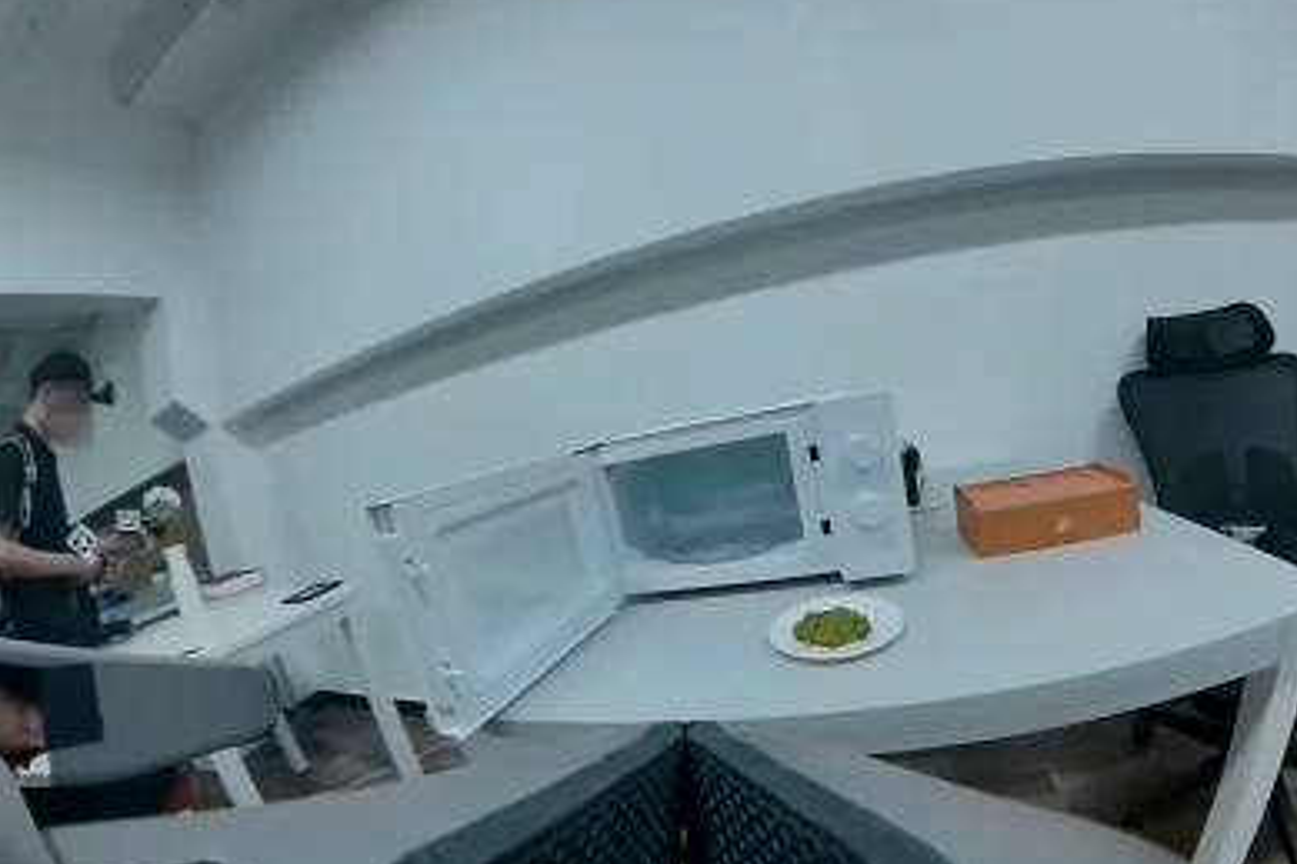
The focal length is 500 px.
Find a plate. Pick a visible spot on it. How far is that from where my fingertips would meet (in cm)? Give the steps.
Where the fingertips would meet: pixel (660, 707), depth: about 10.7 cm
Plate: pixel (885, 618), depth: about 53.3 cm
Ahead = object depth - fingertip depth = 53.3 - 10.7 = 42.6 cm
Right of the fingertips: about 22.5 cm
Down from the fingertips: about 11.3 cm
Total distance = sqrt(ahead^2 + right^2 + down^2) = sqrt(42.6^2 + 22.5^2 + 11.3^2) = 49.5 cm
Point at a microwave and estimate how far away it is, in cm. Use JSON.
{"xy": [508, 565], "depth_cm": 55.8}
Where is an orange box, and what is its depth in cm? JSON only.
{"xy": [1028, 512], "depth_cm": 61.4}
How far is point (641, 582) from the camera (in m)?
0.76
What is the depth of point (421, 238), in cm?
141.6
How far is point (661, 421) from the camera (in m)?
1.45
